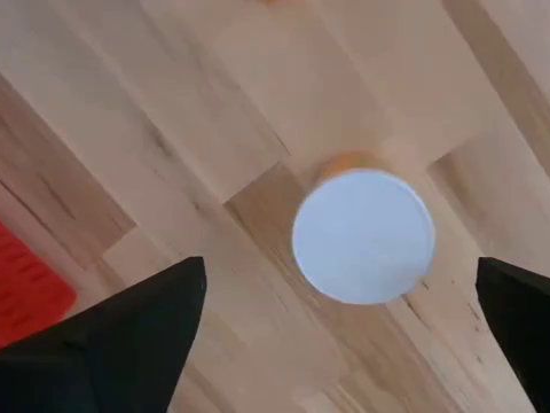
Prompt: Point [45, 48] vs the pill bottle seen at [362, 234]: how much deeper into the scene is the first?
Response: It's 69mm deeper.

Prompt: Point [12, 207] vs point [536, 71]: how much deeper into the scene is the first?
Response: It's 60mm deeper.

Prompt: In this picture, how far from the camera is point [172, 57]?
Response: I'd estimate 174mm.

